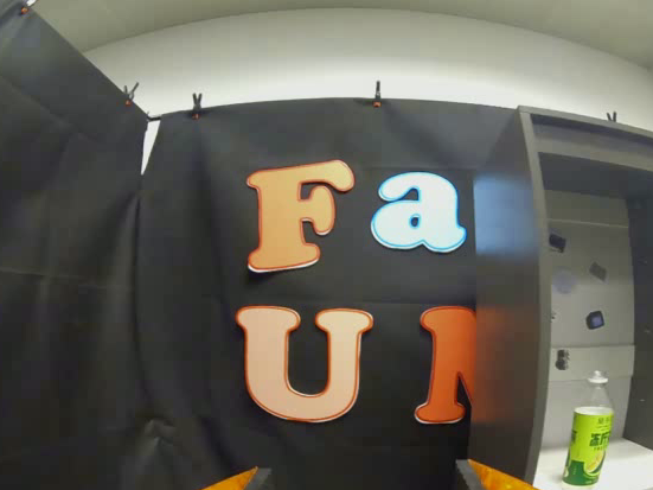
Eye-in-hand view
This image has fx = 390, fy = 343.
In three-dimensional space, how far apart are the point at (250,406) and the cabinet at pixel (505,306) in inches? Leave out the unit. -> 26.5
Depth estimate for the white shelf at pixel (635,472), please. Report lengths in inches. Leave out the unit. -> 13.8
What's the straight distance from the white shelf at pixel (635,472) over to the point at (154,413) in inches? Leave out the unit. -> 42.8
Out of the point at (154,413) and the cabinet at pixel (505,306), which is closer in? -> cabinet at pixel (505,306)
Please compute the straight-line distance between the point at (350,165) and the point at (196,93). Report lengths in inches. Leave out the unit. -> 28.9
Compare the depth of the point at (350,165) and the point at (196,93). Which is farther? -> point at (196,93)
